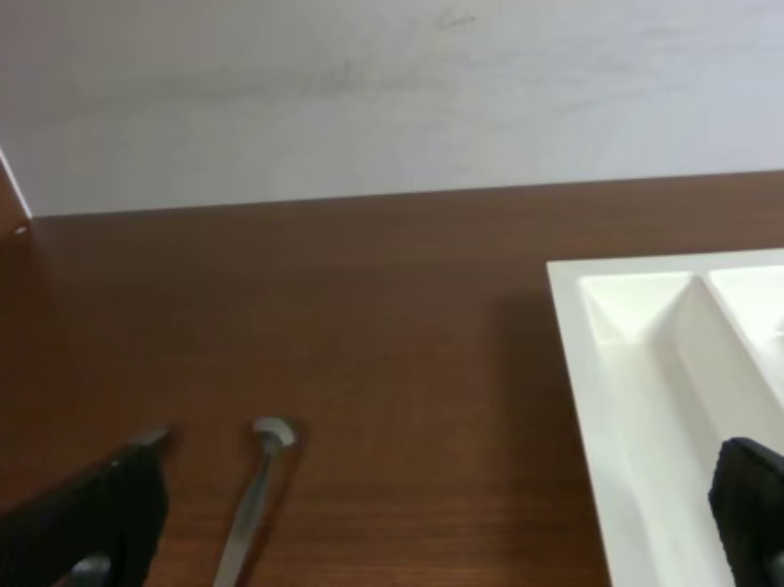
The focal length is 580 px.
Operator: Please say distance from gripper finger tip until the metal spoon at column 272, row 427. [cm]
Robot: 27.0 cm
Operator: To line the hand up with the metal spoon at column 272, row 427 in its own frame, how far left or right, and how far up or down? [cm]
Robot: left by 10.0 cm; down by 16.1 cm
